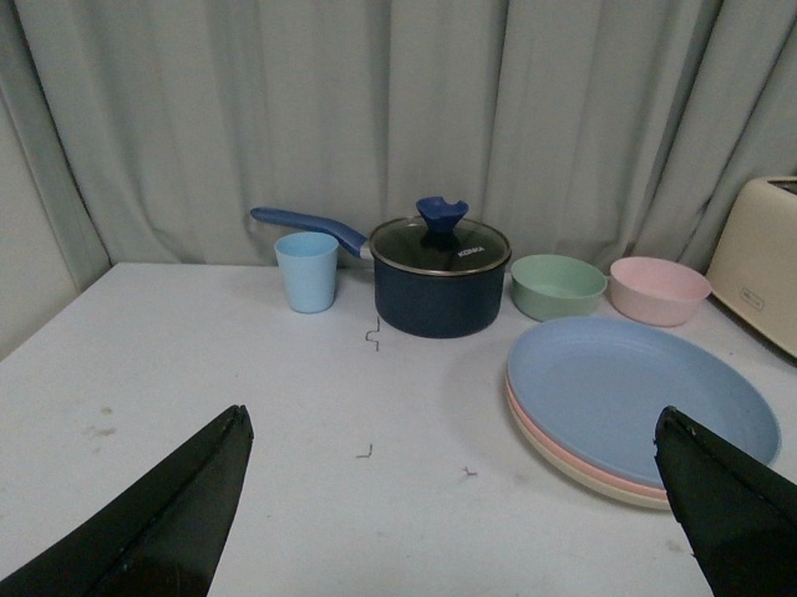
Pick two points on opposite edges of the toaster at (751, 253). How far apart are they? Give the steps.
True size ≈ 17.8 cm
Opposite edges: (751, 180), (751, 325)
Apparent size = 325 - 180 = 145 px
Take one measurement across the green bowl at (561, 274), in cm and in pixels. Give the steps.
True size ≈ 11.2 cm
Opposite edges: (512, 287), (605, 287)
Apparent size = 605 - 512 = 93 px
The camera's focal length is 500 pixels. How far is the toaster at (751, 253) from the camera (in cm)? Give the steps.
Distance from the camera = focal length · true size / apparent size = 500 · 17.8 / 145 = 61.4 cm
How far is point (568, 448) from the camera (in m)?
0.378
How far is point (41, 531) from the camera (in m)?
0.360
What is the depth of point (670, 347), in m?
0.513
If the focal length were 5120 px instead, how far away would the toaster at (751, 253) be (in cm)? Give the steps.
Distance from the camera = focal length · true size / apparent size = 5120 · 17.8 / 145 = 628.5 cm
